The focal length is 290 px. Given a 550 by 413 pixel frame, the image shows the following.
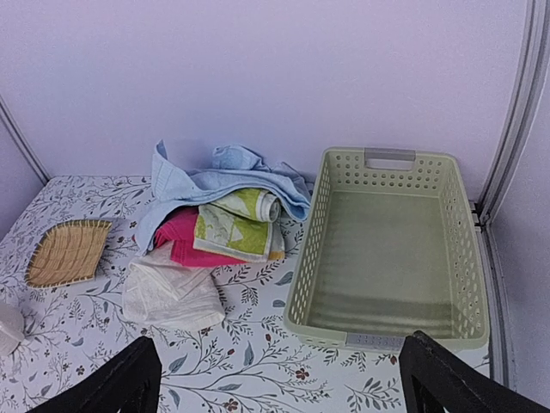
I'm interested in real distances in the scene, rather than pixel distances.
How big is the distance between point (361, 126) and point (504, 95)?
0.226 meters

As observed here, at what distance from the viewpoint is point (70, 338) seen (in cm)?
35.9

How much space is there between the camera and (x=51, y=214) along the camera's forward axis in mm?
610

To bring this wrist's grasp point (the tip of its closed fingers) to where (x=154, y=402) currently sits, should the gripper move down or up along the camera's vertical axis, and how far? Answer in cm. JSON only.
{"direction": "down", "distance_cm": 2.2}

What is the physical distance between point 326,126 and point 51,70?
1.943 ft

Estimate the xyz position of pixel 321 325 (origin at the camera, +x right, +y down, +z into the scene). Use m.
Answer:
(0.055, 0.147, 0.333)

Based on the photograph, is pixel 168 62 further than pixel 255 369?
Yes

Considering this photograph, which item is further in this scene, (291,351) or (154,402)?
(291,351)

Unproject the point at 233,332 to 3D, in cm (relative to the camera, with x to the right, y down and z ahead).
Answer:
(-5.5, 16.3, 34.8)

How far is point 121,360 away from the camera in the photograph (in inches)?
2.90

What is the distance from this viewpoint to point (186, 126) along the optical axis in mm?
503

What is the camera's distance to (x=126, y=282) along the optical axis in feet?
1.317

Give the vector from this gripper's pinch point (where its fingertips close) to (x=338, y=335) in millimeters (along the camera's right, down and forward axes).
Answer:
(56, 68, 155)

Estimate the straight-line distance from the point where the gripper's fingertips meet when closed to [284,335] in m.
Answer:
0.265

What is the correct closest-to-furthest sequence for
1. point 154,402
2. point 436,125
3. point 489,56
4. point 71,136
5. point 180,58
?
point 154,402 → point 489,56 → point 436,125 → point 180,58 → point 71,136

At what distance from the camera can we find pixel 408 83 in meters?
0.349

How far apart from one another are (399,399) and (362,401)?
0.042 meters

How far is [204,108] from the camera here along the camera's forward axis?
0.465 metres

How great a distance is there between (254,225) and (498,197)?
40.7 cm

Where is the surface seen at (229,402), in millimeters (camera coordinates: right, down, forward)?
(-55, 228, 283)

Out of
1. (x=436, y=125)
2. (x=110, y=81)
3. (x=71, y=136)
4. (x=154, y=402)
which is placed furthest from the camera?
(x=71, y=136)

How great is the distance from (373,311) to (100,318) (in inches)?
15.88

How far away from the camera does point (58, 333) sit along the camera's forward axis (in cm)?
36.7

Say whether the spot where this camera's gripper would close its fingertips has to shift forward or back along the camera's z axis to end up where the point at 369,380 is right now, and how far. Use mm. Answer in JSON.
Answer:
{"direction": "forward", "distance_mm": 183}

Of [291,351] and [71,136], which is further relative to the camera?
[71,136]

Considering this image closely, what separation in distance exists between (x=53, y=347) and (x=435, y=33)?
2.388ft

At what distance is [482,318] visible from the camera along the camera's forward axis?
226mm
